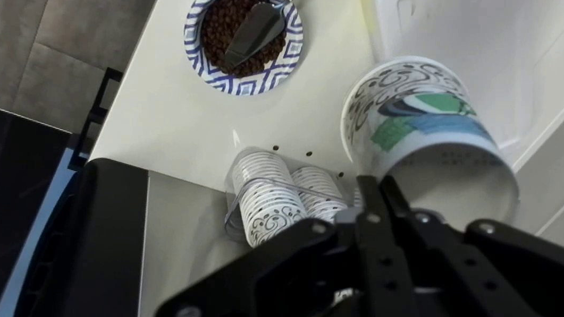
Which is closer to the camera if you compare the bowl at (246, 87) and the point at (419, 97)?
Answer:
point at (419, 97)
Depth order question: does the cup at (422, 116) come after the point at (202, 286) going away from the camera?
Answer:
Yes.
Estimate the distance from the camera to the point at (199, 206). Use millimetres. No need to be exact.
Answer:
609
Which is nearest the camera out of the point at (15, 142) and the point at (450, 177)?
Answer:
point at (450, 177)
